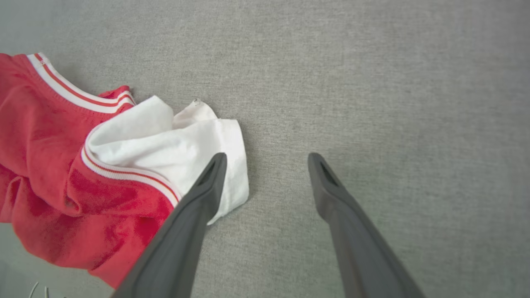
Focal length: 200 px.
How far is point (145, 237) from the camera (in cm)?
15.0
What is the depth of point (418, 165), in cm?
12.9
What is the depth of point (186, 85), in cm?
18.1
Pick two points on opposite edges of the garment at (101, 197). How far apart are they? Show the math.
Actual size ≈ 14.7 cm
Endpoints: (81, 267), (132, 98)
Apparent size = √((132 − 81)² + (267 − 98)²) = 177 px
